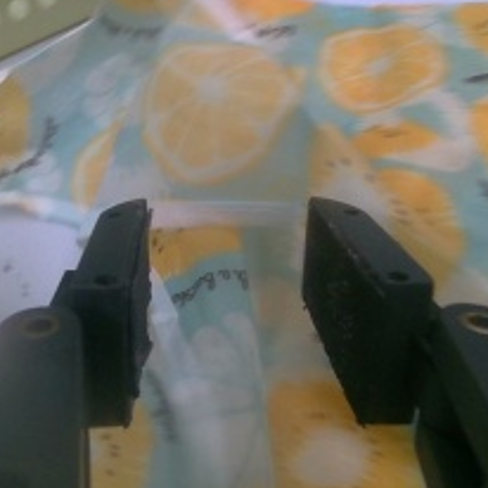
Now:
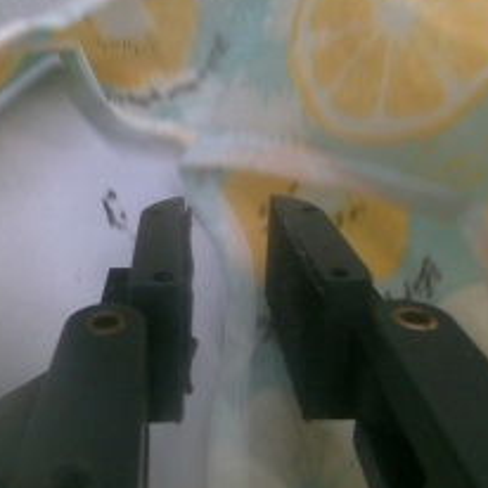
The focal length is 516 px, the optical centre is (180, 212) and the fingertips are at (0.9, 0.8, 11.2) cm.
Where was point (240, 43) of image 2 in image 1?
[66, 123]
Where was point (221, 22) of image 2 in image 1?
[50, 109]
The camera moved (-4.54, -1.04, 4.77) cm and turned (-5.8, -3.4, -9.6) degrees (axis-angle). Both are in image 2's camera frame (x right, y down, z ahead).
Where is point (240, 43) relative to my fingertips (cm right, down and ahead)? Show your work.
Same point in image 1: (66, 123)
Lens distortion: small
Without the rotation = (66, 123) rotated by (5.8, 3.4, 9.6) degrees = (116, 54)
Shift in x = 116 - 240 = -124 px
Pixels from centre = 116 - 180 = -64 px
Depth = (focal length · move right - pixels from centre · move ahead) / shift = (516 · (-4.54) - (-64) · 4.77) / (-124) = (-2342.64 - (-305.28)) / (-124) = -2037.36 / (-124) = 16.4 cm
Right of the camera = (x - centre x) · depth / focal length = (240 - 180) · 16.4 / 516 = 1.9 cm
Down from the camera = (y - centre y) · depth / focal length = (43 - 212) · 16.4 / 516 = -5.4 cm
From the fingertips = (right, down, depth) - fingertips = (1.9, -5.4, 16.4) - (0.9, 0.8, 11.2) = (1.0, -6.2, 5.2) cm
Between the fingers? no
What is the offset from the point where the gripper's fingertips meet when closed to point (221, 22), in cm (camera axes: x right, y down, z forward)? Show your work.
Same point in image 1: (50, 109)
Lens distortion: small
Without the rotation = (50, 109) rotated by (5.8, 3.4, 9.6) degrees = (102, 37)
Shift in x = 102 - 221 = -119 px
Pixels from centre = 102 - 180 = -78 px
Depth = (focal length · move right - pixels from centre · move ahead) / shift = (516 · (-4.54) - (-78) · 4.77) / (-119) = (-2342.64 - (-372.06)) / (-119) = -1970.58 / (-119) = 16.6 cm
Right of the camera = (x - centre x) · depth / focal length = (221 - 180) · 16.6 / 516 = 1.3 cm
Down from the camera = (y - centre y) · depth / focal length = (22 - 212) · 16.6 / 516 = -6.1 cm
From the fingertips = (right, down, depth) - fingertips = (1.3, -6.1, 16.6) - (0.9, 0.8, 11.2) = (0.4, -6.9, 5.4) cm
Between the fingers? no
